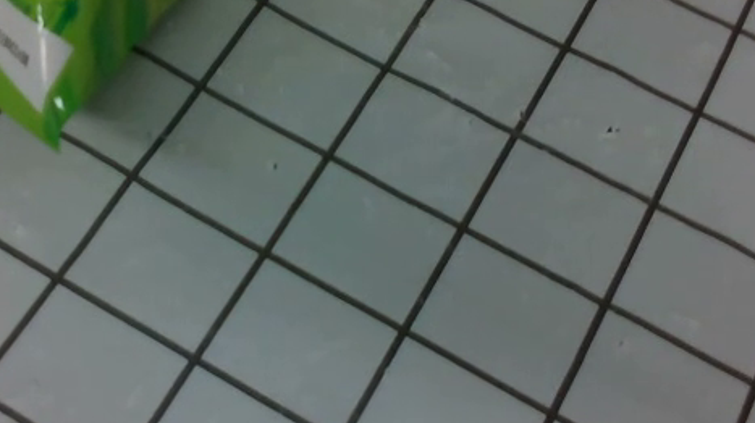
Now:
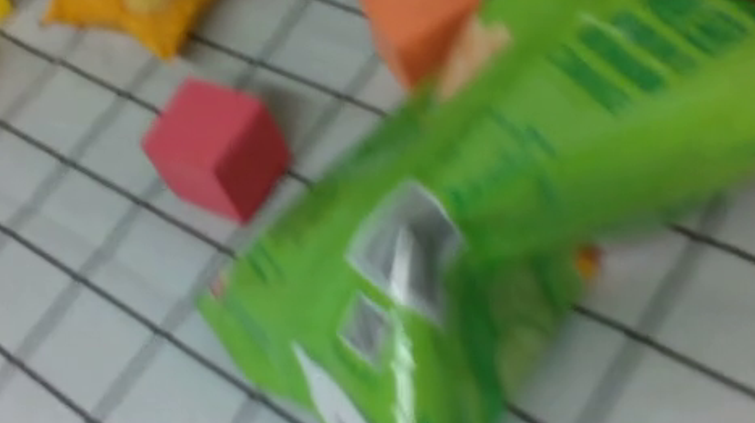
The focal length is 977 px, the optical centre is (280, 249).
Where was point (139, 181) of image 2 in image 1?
out of view
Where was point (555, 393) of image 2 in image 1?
[186, 43]
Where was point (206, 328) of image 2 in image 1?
out of view
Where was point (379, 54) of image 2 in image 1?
out of view
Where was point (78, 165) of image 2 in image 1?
out of view
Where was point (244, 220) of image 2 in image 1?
out of view
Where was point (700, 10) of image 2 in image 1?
out of view
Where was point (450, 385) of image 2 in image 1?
out of view
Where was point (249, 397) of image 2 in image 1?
out of view
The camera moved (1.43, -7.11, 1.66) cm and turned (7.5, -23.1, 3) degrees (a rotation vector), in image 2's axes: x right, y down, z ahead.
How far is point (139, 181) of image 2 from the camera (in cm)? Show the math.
Same point in image 1: out of view, so can't triangulate
Depth ≈ 39.8 cm
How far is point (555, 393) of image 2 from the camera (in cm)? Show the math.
Same point in image 1: (186, 43)
Lens distortion: small
With the camera's turn undone = (186, 43) rotated by (-7.5, 23.1, -3) degrees = (581, 164)
Shift in y = 164 − 393 = -229 px
Pixels from centre = 164 − 249 = -85 px
Depth = (focal length × move down − pixels from centre × move ahead) / shift = (977 × (-7.11) − (-85) × 1.66) / (-229) = (-6946.47 − (-141.1)) / (-229) = -6805.37 / (-229) = 29.7 cm
